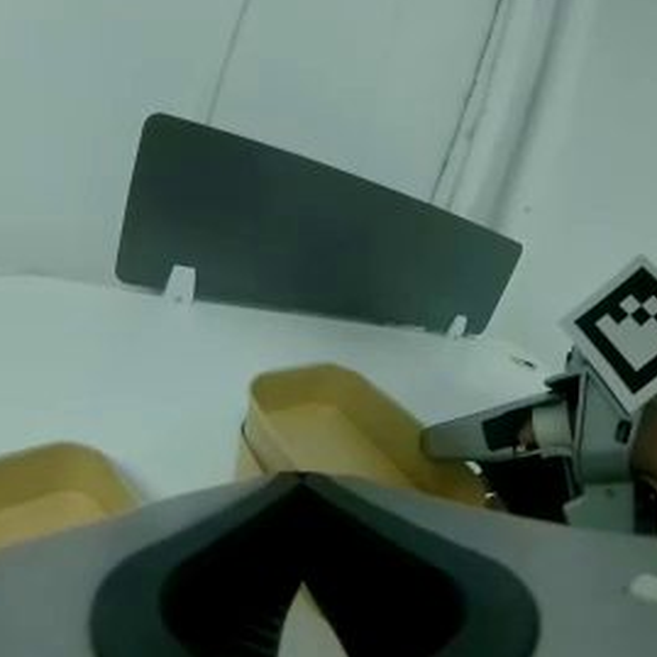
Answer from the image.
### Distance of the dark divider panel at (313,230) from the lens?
56.3 cm

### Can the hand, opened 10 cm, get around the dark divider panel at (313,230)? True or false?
false

